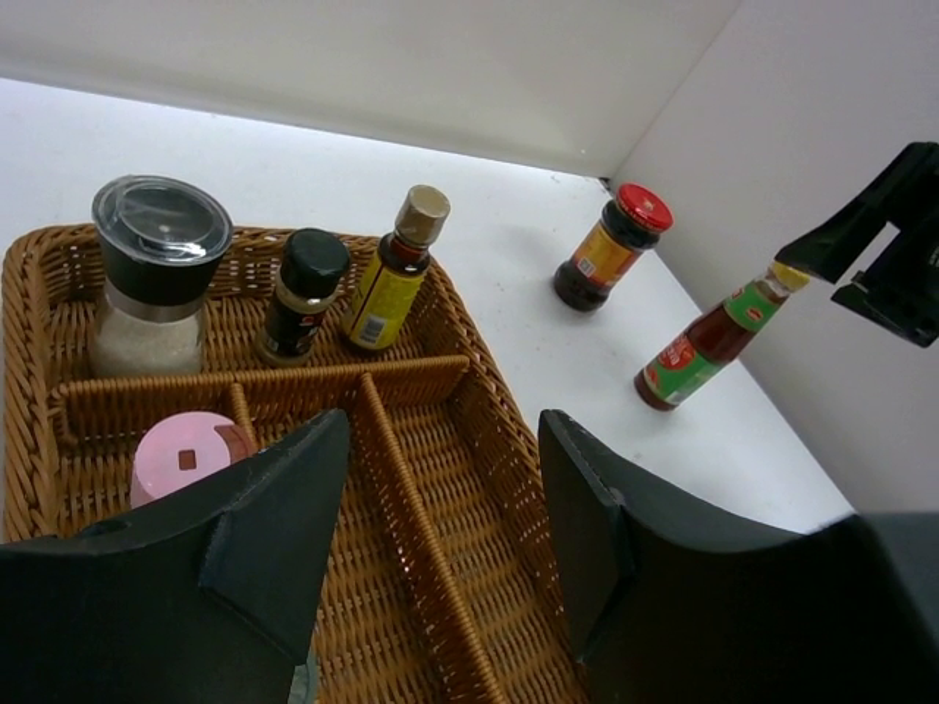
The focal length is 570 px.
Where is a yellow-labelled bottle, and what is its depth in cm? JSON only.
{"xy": [389, 285], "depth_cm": 38.5}
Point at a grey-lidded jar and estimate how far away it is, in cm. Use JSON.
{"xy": [165, 231], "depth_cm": 27.4}
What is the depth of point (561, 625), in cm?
37.2
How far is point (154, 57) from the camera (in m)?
0.547
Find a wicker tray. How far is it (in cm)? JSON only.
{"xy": [442, 600], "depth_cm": 31.2}
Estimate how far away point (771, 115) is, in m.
0.744
